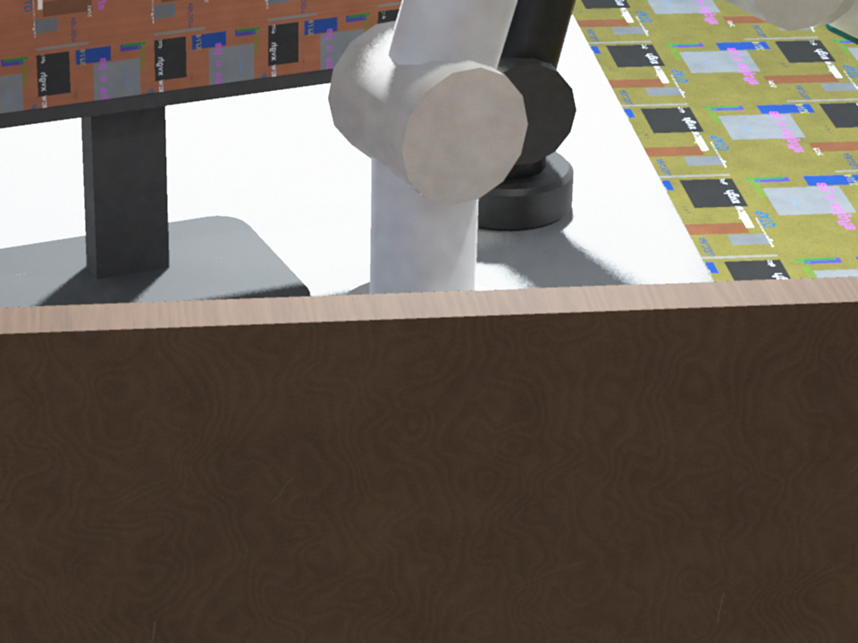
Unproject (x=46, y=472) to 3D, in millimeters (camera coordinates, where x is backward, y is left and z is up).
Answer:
(-898, 129, -51)

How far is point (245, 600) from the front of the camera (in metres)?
0.930

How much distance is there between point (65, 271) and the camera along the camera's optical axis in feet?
6.296

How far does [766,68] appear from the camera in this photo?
4.458 metres

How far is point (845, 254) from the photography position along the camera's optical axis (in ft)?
12.405

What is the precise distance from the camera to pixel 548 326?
898mm

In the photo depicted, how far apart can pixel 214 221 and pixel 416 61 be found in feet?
1.128

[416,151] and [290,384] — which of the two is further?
[416,151]

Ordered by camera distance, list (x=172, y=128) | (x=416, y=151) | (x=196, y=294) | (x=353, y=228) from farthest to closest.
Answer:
(x=172, y=128)
(x=353, y=228)
(x=196, y=294)
(x=416, y=151)

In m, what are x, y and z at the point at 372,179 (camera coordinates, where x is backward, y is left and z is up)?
(-1.767, 0.038, 0.094)

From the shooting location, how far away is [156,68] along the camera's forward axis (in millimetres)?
1847

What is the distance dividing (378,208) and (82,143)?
0.821 ft

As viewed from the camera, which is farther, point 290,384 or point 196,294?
point 196,294

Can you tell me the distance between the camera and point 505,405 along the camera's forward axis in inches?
35.81

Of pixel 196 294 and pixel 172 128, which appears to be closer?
pixel 196 294

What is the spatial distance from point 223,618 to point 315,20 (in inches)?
39.45

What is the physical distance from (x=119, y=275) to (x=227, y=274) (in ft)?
0.255

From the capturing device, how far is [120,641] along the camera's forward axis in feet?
3.055

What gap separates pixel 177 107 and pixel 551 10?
1.338 feet

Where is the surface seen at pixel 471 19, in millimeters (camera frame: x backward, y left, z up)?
(-1699, -27, 194)

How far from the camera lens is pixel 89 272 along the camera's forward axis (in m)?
1.917

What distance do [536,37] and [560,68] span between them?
14.50 inches

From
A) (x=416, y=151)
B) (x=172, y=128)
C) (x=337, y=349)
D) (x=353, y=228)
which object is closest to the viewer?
(x=337, y=349)
